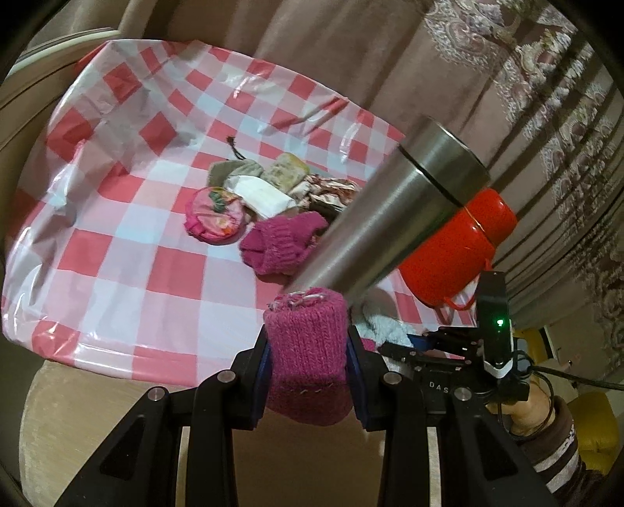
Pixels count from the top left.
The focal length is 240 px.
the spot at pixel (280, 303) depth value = 0.096 m.
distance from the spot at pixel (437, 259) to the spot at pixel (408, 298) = 0.082 m.
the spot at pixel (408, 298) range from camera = 0.375 m.
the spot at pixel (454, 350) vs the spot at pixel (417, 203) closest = The spot at pixel (417, 203).
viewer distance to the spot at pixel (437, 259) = 0.347 m.
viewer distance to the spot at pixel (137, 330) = 0.161 m.
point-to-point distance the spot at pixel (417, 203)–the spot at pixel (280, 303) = 0.099 m.
